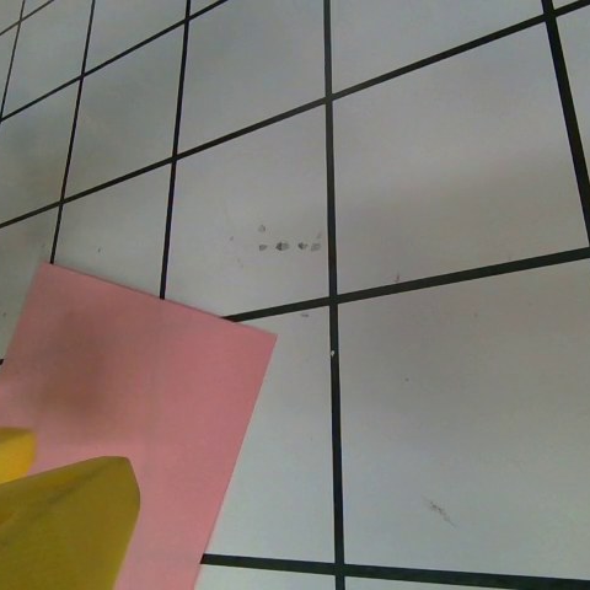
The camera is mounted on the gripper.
**Question:** am i left of the pink paper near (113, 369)
(A) No
(B) Yes
**Answer:** A

**Question:** After a 30 centimetres push forward along its pointing axis, is the end effector still shy of the pink paper?
(A) Yes
(B) No
**Answer:** B

